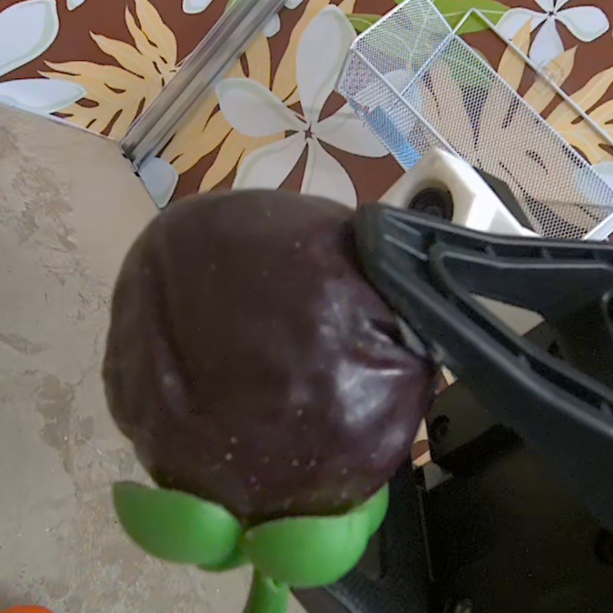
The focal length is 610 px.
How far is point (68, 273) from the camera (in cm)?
52.3
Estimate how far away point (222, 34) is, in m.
0.752
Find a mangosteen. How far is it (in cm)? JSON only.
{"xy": [250, 357], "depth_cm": 9.0}
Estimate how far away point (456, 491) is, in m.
0.156
